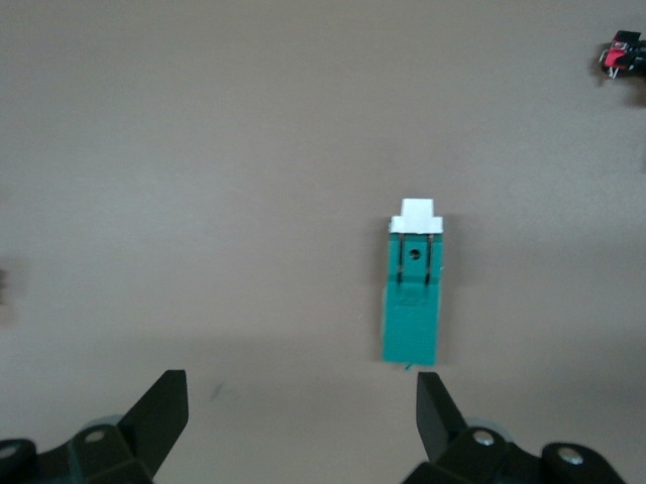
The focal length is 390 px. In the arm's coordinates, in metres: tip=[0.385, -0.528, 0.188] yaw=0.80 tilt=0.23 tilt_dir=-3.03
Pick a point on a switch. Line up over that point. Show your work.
Switch: at (414, 292)
Spot straight below the gripper: (354, 325)
Error right in the picture ~ 0.053 m
Error up in the picture ~ 0.032 m
Picture right, in the arm's axes = (cos(yaw), sin(yaw)) = (cos(0.80), sin(0.80)) = (0.697, 0.717)
Picture up, in the arm's axes = (-sin(yaw), cos(yaw)) = (-0.717, 0.697)
Move = error right * picture right + error up * picture up = 0.053 * (0.697, 0.717) + 0.032 * (-0.717, 0.697) = (0.014, 0.060) m
New position = tip + move = (0.385, -0.528) + (0.014, 0.060) = (0.399, -0.468) m
Distance to move = sqrt(0.014**2 + 0.060**2) = 0.062 m
Lined up to begin with (within 0.02 m)? 0.062 >= 0.02, so no
